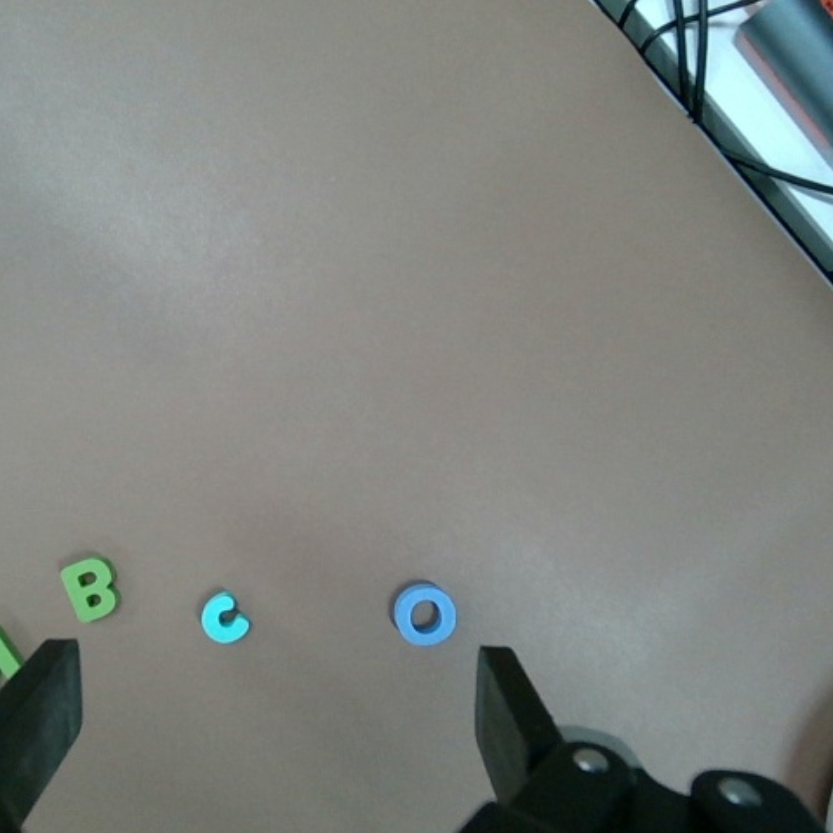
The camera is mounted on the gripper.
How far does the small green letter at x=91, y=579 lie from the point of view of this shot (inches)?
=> about 14.1 in
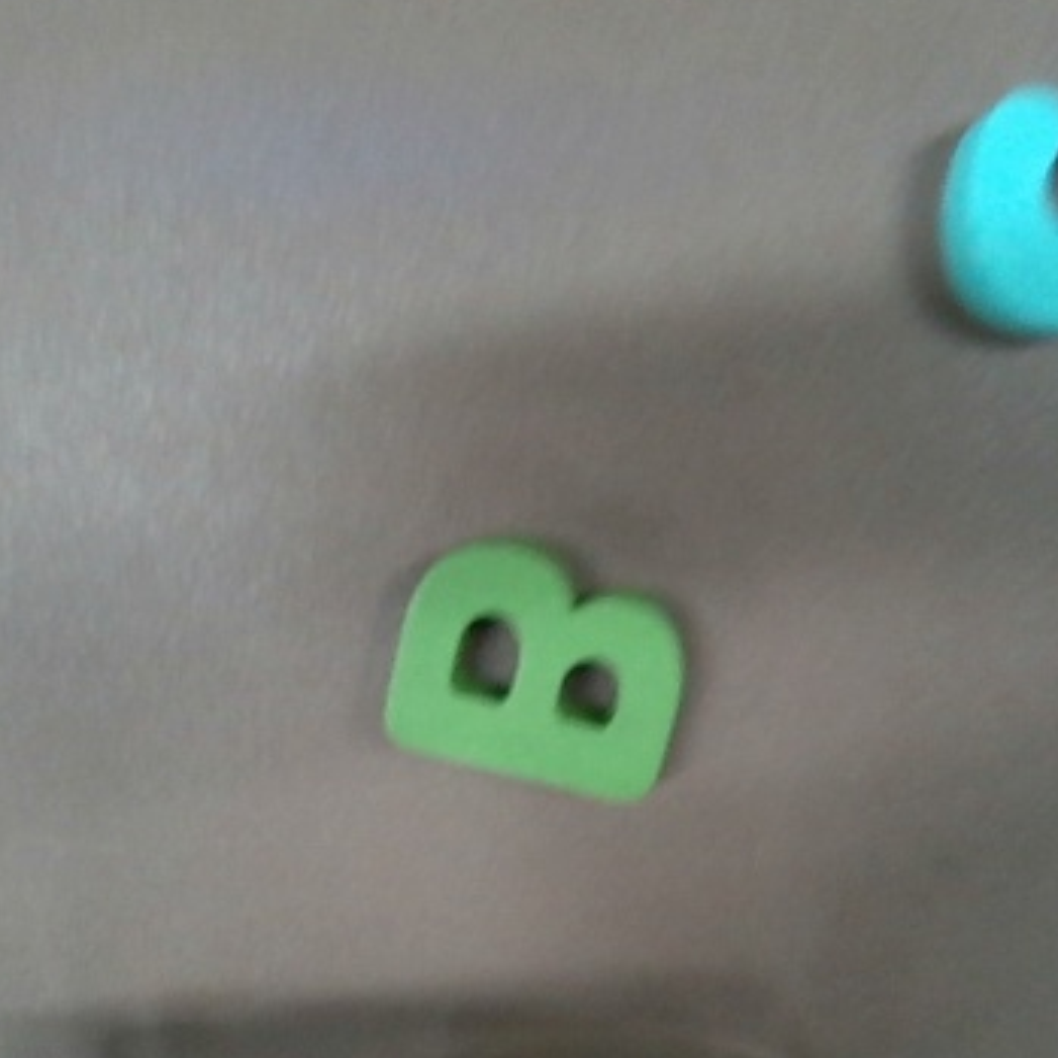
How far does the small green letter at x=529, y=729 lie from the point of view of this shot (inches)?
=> about 5.1 in
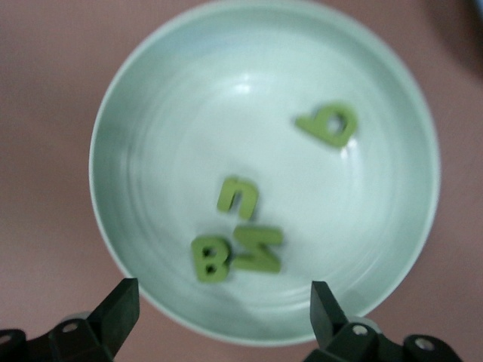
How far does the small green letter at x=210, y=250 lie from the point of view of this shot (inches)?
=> about 7.6 in
